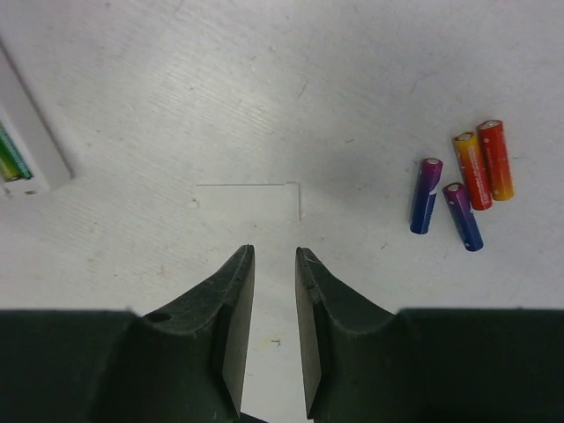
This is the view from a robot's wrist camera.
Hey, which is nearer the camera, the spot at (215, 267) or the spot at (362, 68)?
spot at (362, 68)

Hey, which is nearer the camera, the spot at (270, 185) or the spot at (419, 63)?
spot at (419, 63)

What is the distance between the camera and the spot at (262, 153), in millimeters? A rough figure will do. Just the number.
191

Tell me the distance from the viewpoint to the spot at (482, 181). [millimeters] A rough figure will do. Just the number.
177

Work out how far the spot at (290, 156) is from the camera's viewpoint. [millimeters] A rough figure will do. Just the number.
190

